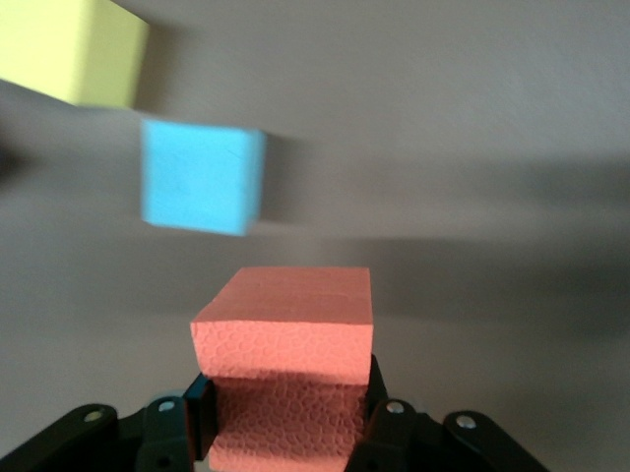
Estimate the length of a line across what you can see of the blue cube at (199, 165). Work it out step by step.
Physical span ≈ 6.2 cm
Endpoints: (193, 229), (204, 126)
Apparent span = sqrt((204 - 193)^2 + (229 - 126)^2) = 104 px
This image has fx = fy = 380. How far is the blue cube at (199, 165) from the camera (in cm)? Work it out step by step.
Distance = focal length * physical span / apparent span = 380 * 6.2 / 104 = 22.7 cm
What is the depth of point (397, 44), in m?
0.26
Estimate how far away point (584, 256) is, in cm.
29.1
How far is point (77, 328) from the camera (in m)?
0.32
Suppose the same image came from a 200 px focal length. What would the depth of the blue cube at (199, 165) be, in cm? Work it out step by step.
Distance = focal length * physical span / apparent span = 200 * 6.2 / 104 = 11.9 cm
